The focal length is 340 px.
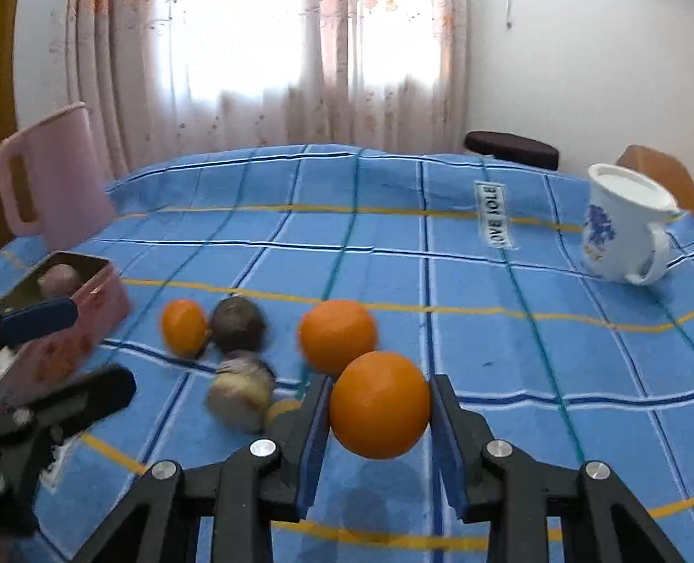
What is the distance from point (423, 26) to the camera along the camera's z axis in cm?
157.9

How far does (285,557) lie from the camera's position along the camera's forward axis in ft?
0.34

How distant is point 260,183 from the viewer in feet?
1.35

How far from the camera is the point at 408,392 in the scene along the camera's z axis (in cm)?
10.2

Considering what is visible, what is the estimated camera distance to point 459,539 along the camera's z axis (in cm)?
10.5

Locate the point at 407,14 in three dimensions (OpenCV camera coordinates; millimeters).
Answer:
(302, -1552, 1470)

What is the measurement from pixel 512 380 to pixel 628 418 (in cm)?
8.3

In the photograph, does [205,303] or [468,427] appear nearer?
[468,427]

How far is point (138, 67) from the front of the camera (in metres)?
0.76

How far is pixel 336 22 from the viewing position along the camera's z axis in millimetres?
1184

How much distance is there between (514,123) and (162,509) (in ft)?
8.47

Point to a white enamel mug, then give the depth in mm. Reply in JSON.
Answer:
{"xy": [623, 224], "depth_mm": 220}

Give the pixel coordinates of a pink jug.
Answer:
(52, 177)

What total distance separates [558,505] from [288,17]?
1.57 metres

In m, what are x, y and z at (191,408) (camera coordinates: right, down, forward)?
(-0.093, 0.073, 0.173)

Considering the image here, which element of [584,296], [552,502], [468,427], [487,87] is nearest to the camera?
[552,502]

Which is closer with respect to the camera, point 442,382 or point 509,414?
point 442,382

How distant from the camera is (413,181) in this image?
364 millimetres

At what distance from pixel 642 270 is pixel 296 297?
31.9cm
